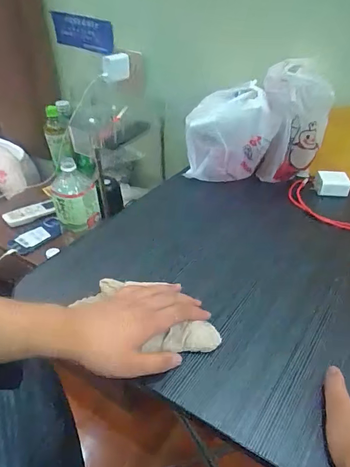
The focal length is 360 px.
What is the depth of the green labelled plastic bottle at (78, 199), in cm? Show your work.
Endpoints: (63, 159), (86, 230)
Actual size ~ 15.8 cm
Size in pixels = sqrt((86 - 63)**2 + (230 - 159)**2) = 75 px
Depth = focal length * actual size / size in pixels = 360 * 15.8 / 75 = 75.8 cm
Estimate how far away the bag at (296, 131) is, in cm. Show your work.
Endpoints: (299, 58), (289, 180)
Actual size ~ 22.5 cm
Size in pixels = sqrt((299 - 289)**2 + (180 - 58)**2) = 122 px
Depth = focal length * actual size / size in pixels = 360 * 22.5 / 122 = 66.4 cm
